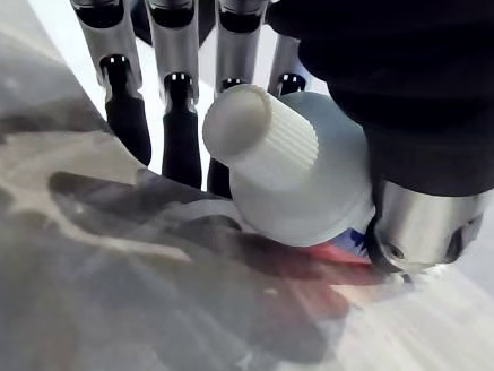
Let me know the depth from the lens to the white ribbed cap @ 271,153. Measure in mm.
roughly 90 millimetres
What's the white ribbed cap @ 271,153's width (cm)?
roughly 2.4 centimetres
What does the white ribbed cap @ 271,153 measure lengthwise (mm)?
roughly 34 millimetres
